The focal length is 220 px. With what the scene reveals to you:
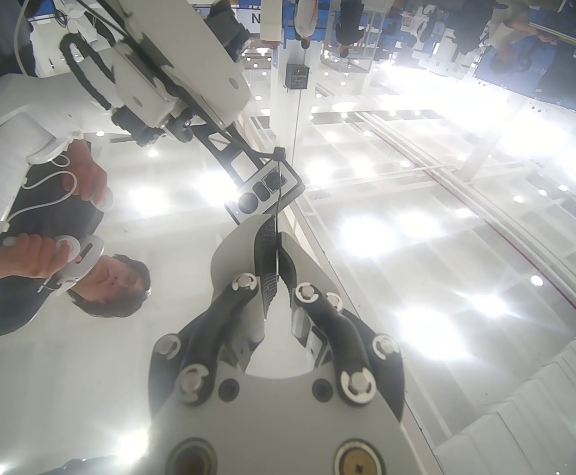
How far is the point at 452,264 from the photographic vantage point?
437.0 centimetres

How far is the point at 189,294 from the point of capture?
3859 mm

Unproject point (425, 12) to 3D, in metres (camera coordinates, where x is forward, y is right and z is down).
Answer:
(3.620, 2.462, -4.005)

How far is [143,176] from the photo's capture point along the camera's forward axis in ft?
17.689

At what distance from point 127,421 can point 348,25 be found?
6.799 m

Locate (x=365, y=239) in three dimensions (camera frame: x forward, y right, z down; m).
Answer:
(4.890, 1.682, 0.035)

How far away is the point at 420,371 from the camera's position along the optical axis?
142.42 inches

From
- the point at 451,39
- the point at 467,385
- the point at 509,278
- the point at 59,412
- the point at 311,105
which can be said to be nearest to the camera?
the point at 59,412

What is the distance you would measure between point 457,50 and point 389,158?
3648mm

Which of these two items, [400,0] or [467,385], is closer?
[467,385]

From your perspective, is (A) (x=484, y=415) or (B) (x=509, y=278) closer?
(A) (x=484, y=415)

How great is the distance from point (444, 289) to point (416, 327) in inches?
36.93

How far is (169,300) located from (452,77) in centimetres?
610.9

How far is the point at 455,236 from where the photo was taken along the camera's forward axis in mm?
4690

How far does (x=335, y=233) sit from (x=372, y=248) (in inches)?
33.33

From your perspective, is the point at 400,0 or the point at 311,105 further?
the point at 311,105

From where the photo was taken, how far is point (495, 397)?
3.261m

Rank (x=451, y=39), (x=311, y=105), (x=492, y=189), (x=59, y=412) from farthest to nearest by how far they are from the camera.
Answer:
(x=311, y=105) → (x=492, y=189) → (x=451, y=39) → (x=59, y=412)

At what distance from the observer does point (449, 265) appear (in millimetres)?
4365

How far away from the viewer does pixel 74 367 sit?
2.416m

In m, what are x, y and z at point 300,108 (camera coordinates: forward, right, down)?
(6.629, 0.387, -3.899)

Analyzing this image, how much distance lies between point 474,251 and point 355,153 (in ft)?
13.358

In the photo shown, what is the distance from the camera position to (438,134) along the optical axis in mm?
6495
